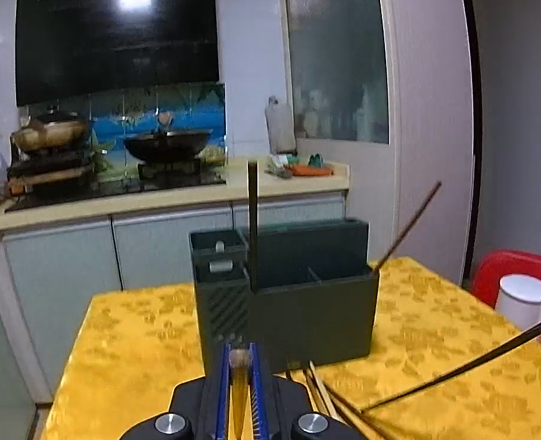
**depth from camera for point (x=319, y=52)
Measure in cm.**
131.1 centimetres.

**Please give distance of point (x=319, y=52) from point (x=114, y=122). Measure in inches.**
35.1 inches.

